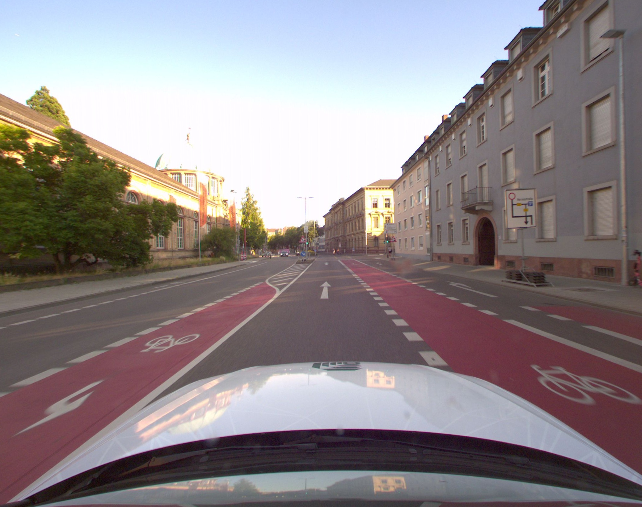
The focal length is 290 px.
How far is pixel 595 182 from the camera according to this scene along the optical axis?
11.2 meters

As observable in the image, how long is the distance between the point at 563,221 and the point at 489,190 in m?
6.74

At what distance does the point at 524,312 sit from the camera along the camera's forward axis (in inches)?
261

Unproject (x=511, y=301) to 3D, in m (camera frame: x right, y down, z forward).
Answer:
(5.31, 1.32, 7.97)

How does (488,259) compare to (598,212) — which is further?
(488,259)

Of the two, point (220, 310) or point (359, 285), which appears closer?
point (220, 310)

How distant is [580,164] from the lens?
1183 cm

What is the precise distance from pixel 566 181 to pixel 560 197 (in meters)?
0.73

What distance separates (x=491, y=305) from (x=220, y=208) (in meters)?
51.4

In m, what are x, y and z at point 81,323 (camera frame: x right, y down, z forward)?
(-5.58, 1.61, 7.11)

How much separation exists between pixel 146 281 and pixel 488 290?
54.2ft

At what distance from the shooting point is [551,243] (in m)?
13.6

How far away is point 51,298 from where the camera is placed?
10951 mm

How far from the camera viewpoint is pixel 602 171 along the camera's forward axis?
426 inches

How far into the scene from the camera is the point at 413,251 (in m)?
37.1

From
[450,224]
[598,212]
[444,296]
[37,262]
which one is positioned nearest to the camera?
[444,296]

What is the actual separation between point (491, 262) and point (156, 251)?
33647mm

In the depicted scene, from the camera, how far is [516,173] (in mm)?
16066

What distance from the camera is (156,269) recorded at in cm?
2350

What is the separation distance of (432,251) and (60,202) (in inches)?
1151

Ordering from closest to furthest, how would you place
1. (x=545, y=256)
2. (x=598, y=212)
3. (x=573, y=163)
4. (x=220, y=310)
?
(x=220, y=310)
(x=598, y=212)
(x=573, y=163)
(x=545, y=256)

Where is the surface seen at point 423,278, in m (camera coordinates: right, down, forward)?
(5.06, 1.23, 14.34)

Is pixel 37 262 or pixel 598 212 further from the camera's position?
pixel 37 262
